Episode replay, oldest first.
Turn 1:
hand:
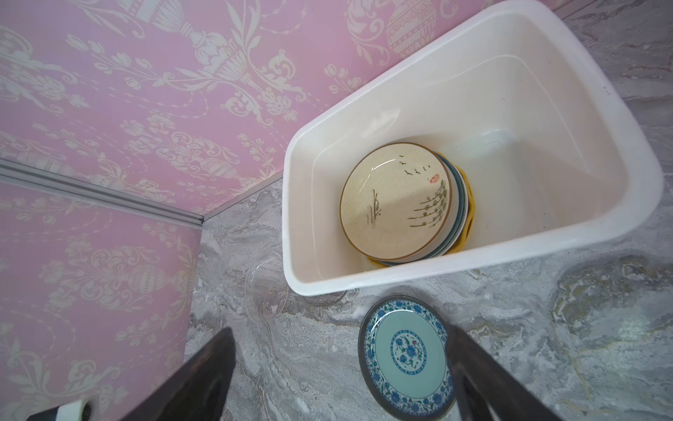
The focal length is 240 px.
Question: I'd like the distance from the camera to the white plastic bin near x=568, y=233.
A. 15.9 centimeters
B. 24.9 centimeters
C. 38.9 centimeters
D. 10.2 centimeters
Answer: A

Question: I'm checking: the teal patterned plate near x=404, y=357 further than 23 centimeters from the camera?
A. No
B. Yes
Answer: B

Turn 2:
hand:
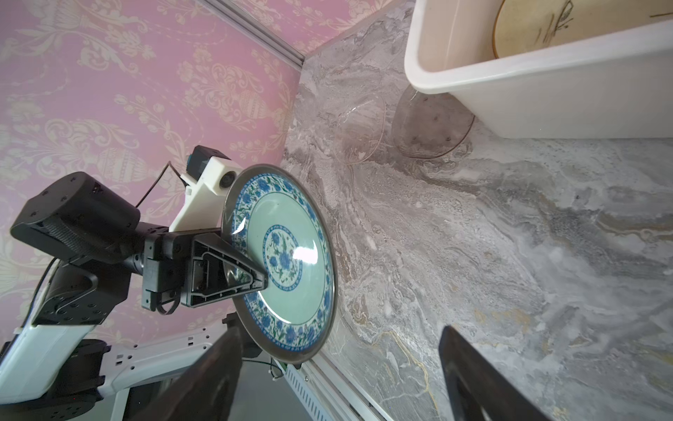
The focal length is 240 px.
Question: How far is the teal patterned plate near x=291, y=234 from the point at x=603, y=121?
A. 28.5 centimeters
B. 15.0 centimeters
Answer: A

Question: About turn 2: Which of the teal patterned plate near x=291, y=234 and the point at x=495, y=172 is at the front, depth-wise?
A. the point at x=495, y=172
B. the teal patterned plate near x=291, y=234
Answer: B

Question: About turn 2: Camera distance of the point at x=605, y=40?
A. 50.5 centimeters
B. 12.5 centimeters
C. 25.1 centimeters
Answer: B

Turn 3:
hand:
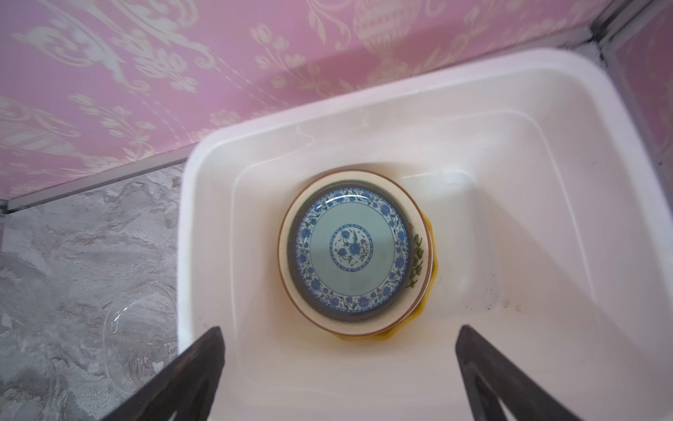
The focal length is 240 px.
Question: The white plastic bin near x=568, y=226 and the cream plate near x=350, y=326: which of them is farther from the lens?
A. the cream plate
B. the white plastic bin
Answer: A

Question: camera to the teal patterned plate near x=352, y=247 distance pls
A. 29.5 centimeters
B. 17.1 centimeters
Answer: A

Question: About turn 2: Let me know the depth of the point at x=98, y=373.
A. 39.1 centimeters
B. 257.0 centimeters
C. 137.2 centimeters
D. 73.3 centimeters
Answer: A

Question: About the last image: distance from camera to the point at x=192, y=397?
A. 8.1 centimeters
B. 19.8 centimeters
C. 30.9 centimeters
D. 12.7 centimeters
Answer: A

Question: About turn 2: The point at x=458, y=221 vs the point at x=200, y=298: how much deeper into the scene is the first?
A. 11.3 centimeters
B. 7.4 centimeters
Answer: A

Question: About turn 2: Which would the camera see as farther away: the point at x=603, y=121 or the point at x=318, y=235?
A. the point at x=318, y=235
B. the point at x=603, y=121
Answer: B

